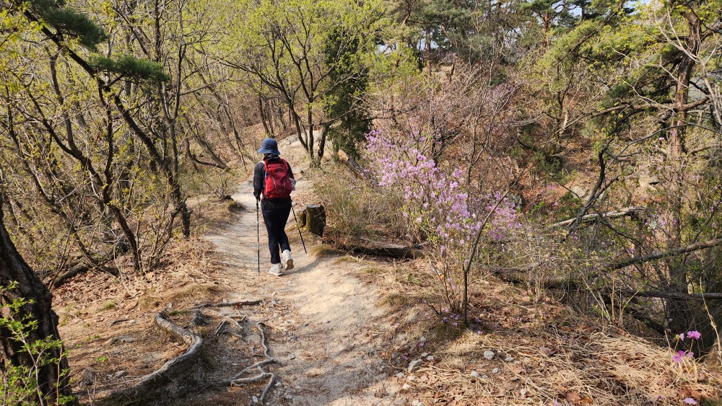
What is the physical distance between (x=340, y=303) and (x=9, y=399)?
10.1 ft

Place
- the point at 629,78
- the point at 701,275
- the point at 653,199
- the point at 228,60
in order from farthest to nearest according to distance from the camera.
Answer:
the point at 228,60
the point at 629,78
the point at 653,199
the point at 701,275

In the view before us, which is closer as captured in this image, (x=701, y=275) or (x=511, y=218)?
(x=701, y=275)

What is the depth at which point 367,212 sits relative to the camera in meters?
7.34

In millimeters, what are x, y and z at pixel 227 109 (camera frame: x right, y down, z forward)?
(-8350, -5852, 22359)

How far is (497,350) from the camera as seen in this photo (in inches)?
119

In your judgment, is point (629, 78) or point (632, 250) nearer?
point (632, 250)

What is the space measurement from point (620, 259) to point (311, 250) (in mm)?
4735

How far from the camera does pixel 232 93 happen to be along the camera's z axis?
25.0 m

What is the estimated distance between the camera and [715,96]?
9.09 ft

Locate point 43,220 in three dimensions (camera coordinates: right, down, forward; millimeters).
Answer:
(-4738, 259, 5355)

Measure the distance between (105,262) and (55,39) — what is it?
11.6 feet

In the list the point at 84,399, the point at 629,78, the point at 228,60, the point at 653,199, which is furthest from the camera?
the point at 228,60

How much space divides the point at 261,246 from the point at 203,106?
14768mm

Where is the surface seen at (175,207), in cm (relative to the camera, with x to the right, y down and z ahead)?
(-332, 8, 641)

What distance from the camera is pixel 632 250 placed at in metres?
4.09

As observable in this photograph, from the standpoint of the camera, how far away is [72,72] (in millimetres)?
5898

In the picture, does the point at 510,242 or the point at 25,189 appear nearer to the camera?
the point at 510,242

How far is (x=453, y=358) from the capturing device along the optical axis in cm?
307

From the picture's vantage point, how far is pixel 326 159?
1769cm

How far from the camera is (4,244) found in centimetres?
221

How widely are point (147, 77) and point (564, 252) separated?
17.7 ft

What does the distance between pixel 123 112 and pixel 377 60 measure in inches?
455
